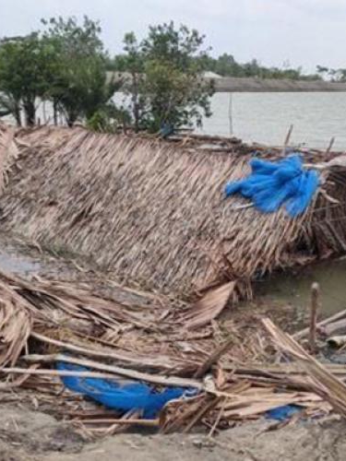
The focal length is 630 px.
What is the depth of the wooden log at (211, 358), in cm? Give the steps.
Edges: (230, 342), (195, 378)
True span ≈ 33.2 cm
Span in the image = √((230 - 195)² + (378 - 342)²) = 50 px
Depth = focal length × true span / span in the image = 630 × 33.2 / 50 = 418.3 cm
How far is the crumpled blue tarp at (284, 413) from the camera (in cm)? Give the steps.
Edges: (265, 416), (299, 408)
True span ≈ 21.7 cm
Span in the image = √((299 - 265)² + (416 - 408)²) = 35 px
Depth = focal length × true span / span in the image = 630 × 21.7 / 35 = 390.6 cm
